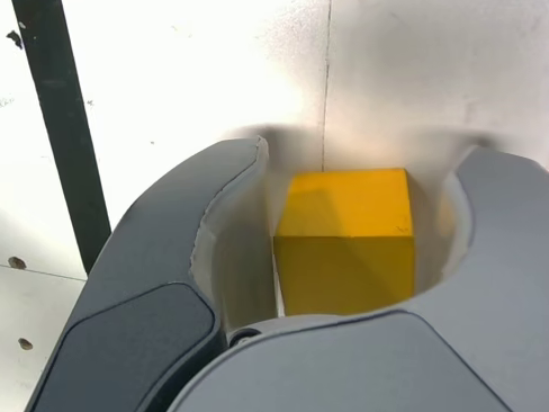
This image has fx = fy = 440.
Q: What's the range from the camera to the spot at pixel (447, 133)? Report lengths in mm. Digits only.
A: 143
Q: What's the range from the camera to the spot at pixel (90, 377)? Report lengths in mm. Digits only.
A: 64
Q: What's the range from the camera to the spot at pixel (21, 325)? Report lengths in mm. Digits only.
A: 251
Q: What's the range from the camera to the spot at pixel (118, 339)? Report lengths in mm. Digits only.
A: 68
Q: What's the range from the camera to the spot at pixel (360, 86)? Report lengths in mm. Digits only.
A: 140
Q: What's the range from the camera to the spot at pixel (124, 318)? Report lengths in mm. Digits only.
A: 71
